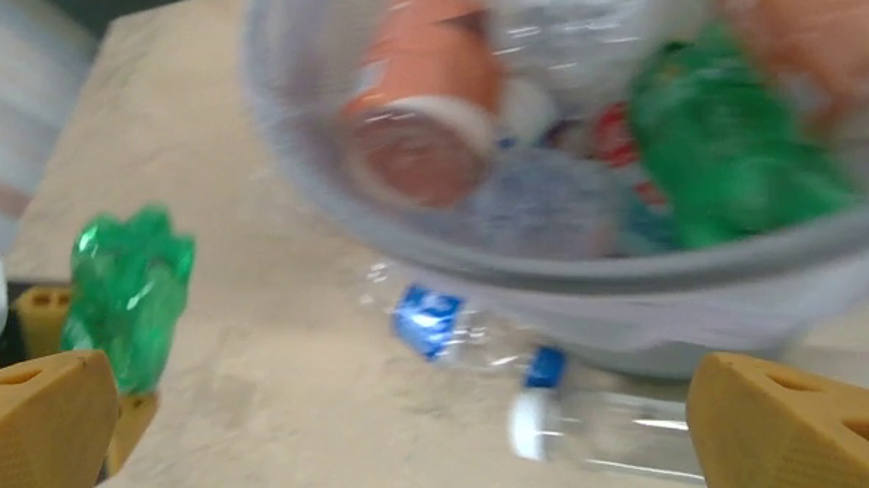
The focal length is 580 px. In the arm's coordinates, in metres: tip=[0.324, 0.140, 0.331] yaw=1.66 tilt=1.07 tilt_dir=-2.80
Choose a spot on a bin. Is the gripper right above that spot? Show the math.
Bin: pixel (620, 292)
Going straight down, the gripper lands at: (623, 485)
Error right in the picture: about 0.034 m
Error up in the picture: about 0.021 m
Picture right, in the arm's axes = (cos(yaw), sin(yaw)) = (cos(1.66), sin(1.66)) = (-0.089, 0.996)
Picture up, in the arm's axes = (-sin(yaw), cos(yaw)) = (-0.996, -0.089)
Move = error right * picture right + error up * picture up = 0.034 * (-0.089, 0.996) + 0.021 * (-0.996, -0.089) = (-0.024, 0.032) m
Target = tip + move = (0.324, 0.140) + (-0.024, 0.032) = (0.300, 0.172) m
Length of the move = sqrt((-0.024)^2 + 0.032^2) = 0.040 m
Lined up (within 0.02 m)? 0.040 >= 0.02, so no
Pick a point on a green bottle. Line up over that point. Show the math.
Green bottle: pixel (129, 285)
Going straight down, the gripper lands at: (623, 485)
Error right in the picture: about -0.187 m
Error up in the picture: about 0.076 m
Picture right, in the arm's axes = (cos(yaw), sin(yaw)) = (cos(1.66), sin(1.66)) = (-0.089, 0.996)
Picture up, in the arm's axes = (-sin(yaw), cos(yaw)) = (-0.996, -0.089)
Move = error right * picture right + error up * picture up = -0.187 * (-0.089, 0.996) + 0.076 * (-0.996, -0.089) = (-0.059, -0.193) m
Target = tip + move = (0.324, 0.140) + (-0.059, -0.193) = (0.265, -0.053) m
Length of the move = sqrt((-0.059)^2 + (-0.193)^2) = 0.202 m
Lined up to begin with (within 0.02 m)? 0.202 >= 0.02, so no
